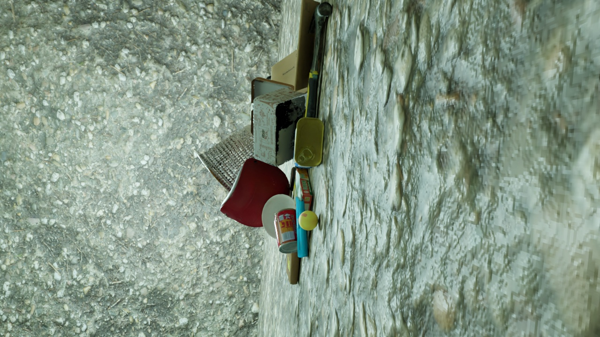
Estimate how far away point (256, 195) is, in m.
1.181
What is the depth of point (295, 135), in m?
1.048
